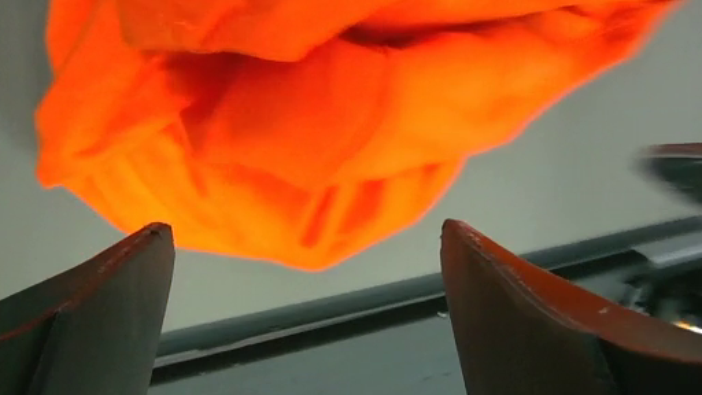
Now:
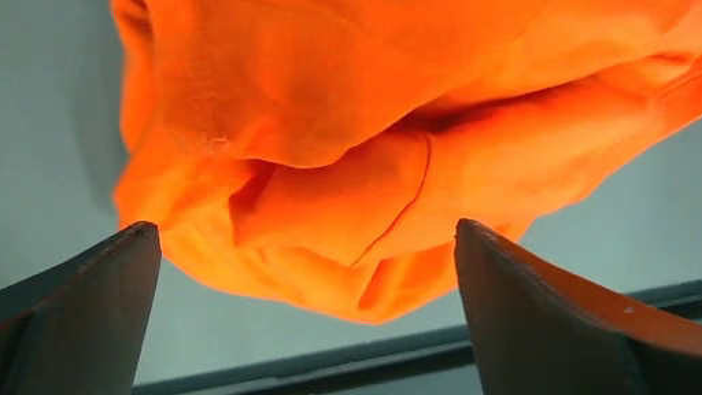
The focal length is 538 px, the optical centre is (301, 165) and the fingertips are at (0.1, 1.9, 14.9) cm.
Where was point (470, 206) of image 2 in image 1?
[422, 131]
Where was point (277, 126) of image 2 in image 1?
[241, 14]
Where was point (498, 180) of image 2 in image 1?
[446, 106]
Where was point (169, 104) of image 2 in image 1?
out of view
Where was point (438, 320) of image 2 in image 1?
[367, 278]
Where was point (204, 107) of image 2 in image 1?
out of view
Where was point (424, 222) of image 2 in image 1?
[378, 144]
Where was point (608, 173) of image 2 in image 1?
[529, 116]
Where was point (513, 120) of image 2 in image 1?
[458, 46]
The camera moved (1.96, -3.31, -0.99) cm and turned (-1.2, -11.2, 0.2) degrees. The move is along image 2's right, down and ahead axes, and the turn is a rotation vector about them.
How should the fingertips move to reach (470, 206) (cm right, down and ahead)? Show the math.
Match in image 1: (422, 131)
Lens distortion: small
With the camera's turn undone = (422, 131) rotated by (1.2, 11.2, -0.2) degrees = (539, 116)
Parallax in y = 116 - 206 = -90 px
Pixels from centre = 116 - 165 = -49 px
Depth = (focal length × move down - pixels from centre × move ahead) / parallax = (538 × (-3.31) - (-49) × (-0.99)) / (-90) = (-1780.78 - 48.51) / (-90) = -1829.29 / (-90) = 20.3 cm
Right of the camera = (x - centre x) × depth / focal length = (470 - 301) × 20.3 / 538 = 6.4 cm
Down from the camera = (y - centre y) × depth / focal length = (206 - 165) × 20.3 / 538 = 1.5 cm
From the fingertips = (right, down, depth) - fingertips = (6.4, 1.5, 20.3) - (0.1, 1.9, 14.9) = (6.3, -0.4, 5.4) cm
If I closed now, would that point be between the fingertips? no
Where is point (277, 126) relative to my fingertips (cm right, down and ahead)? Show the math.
Match in image 1: (241, 14)
Lens distortion: small
With the camera's turn undone = (241, 14) rotated by (1.2, 11.2, -0.2) degrees = (346, 2)
Parallax in y = 2 - 126 = -124 px
Pixels from centre = 2 - 165 = -163 px
Depth = (focal length × move down - pixels from centre × move ahead) / parallax = (538 × (-3.31) - (-163) × (-0.99)) / (-124) = (-1780.78 - 161.37) / (-124) = -1942.15 / (-124) = 15.7 cm
Right of the camera = (x - centre x) × depth / focal length = (277 - 301) × 15.7 / 538 = -0.7 cm
Down from the camera = (y - centre y) × depth / focal length = (126 - 165) × 15.7 / 538 = -1.1 cm
From the fingertips = (right, down, depth) - fingertips = (-0.7, -1.1, 15.7) - (0.1, 1.9, 14.9) = (-0.8, -3.0, 0.8) cm
If I closed now, would that point be between the fingertips? no
